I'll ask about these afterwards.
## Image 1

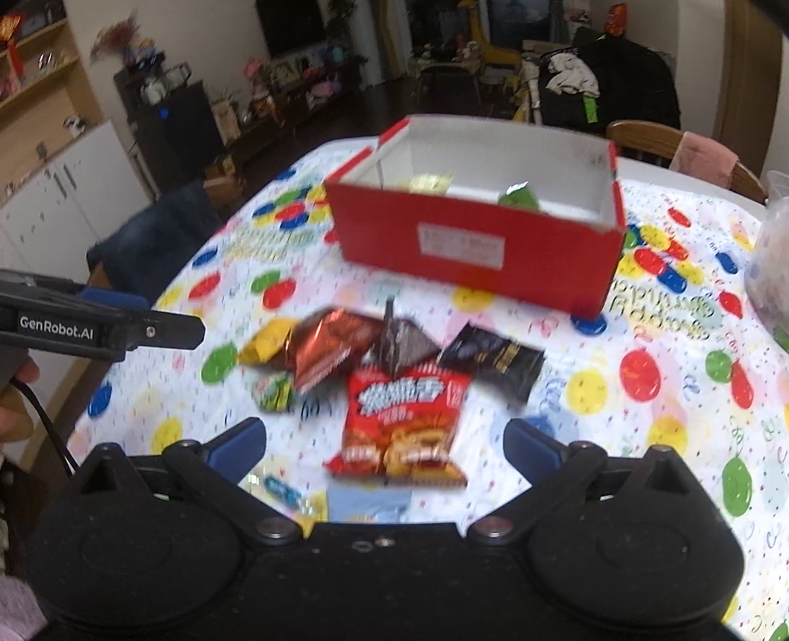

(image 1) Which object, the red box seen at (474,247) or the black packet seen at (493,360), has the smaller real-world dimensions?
the black packet

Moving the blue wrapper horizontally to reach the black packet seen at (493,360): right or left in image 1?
right

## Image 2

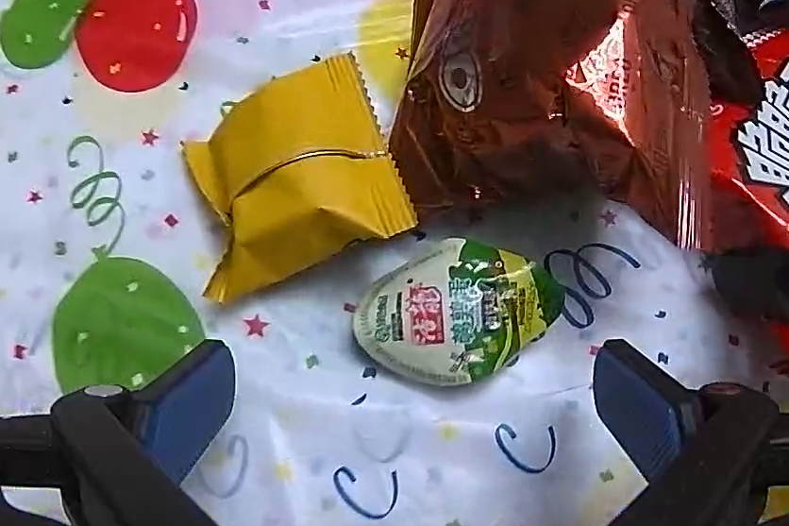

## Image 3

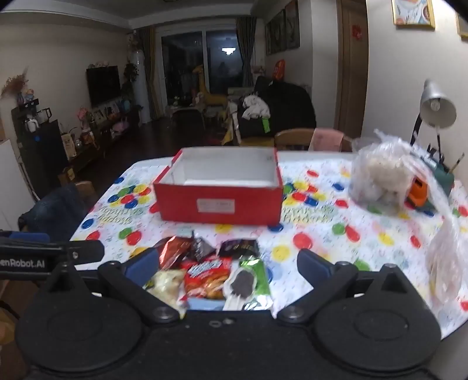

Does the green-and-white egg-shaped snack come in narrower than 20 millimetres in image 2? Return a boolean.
false

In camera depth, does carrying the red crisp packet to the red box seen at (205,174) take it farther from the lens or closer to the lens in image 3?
farther

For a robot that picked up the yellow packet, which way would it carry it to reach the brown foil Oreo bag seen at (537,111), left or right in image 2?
right

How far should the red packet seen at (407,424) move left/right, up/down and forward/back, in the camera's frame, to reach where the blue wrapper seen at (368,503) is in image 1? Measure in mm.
left: 27 millimetres, then down: 54 millimetres, then back: 15 millimetres

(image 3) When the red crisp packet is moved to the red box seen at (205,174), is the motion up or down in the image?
up

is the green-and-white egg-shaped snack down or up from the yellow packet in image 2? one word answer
down

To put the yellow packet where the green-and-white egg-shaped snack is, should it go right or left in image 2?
right

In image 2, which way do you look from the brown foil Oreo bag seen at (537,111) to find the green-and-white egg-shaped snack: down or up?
down

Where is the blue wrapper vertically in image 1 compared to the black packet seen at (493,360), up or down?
down

